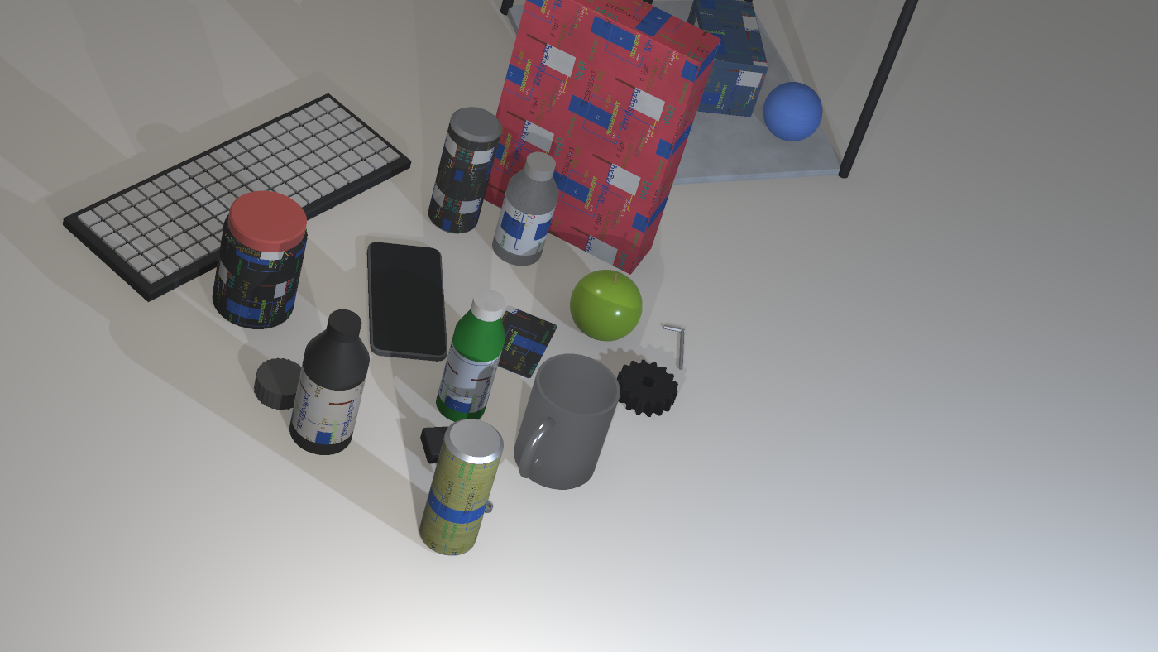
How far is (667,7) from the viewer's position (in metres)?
2.838

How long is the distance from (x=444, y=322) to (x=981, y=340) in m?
0.589

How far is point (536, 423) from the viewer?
2.225 metres

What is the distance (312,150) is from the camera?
2.505 m

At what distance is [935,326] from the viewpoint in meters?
2.553

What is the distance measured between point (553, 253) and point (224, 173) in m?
0.349

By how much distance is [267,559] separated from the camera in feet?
6.979

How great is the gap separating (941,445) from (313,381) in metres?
0.663

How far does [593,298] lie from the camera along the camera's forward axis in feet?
7.803

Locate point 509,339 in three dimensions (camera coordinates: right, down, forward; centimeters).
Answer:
(-6.9, 1.4, 239.3)

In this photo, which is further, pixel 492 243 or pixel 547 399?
pixel 492 243

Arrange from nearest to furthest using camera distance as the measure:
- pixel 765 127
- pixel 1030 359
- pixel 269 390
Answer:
pixel 269 390, pixel 1030 359, pixel 765 127

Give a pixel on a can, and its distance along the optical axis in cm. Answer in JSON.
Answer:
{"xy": [461, 486], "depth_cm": 210.8}

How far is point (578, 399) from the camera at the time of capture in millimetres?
2286

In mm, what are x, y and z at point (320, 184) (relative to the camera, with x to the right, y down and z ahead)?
(-266, -145, 2469)

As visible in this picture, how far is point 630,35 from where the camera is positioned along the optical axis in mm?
2327

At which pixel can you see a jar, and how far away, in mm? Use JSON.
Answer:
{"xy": [260, 260], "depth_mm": 2253}

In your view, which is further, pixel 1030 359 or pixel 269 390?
pixel 1030 359

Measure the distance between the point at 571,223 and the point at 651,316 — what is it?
13.2 cm
